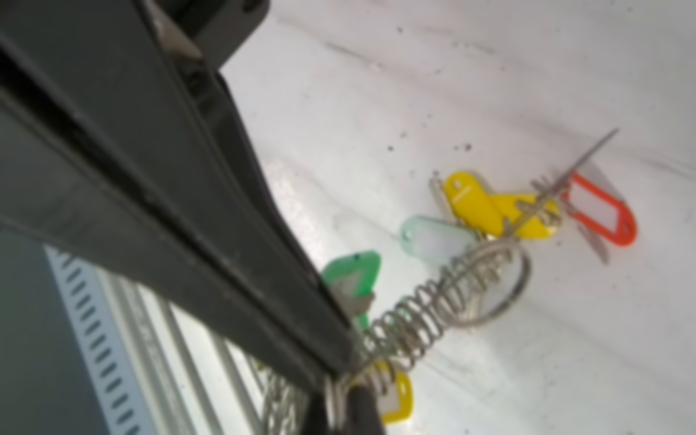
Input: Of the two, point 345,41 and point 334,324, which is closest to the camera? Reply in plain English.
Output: Depth-wise, of point 345,41 and point 334,324, the nearer is point 334,324.
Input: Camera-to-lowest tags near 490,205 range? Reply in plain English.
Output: The camera sees the lowest tags near 490,205 at a depth of 29.3 cm.
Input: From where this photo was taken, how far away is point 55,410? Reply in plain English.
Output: From the lens, point 55,410 is about 41.2 cm away.
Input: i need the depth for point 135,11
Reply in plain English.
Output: The camera sees point 135,11 at a depth of 7.6 cm.
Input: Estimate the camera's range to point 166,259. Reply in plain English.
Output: In this image, the depth of point 166,259 is roughly 8.2 cm.
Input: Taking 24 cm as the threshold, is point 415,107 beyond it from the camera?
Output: Yes
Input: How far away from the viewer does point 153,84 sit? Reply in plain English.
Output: Point 153,84 is at a depth of 7.8 cm.
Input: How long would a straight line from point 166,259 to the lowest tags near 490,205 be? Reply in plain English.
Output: The real-world distance between point 166,259 and the lowest tags near 490,205 is approximately 23.9 cm.
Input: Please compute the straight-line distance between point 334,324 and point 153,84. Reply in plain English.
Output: Measured in 3D, the distance from point 334,324 to point 153,84 is 4.8 cm.
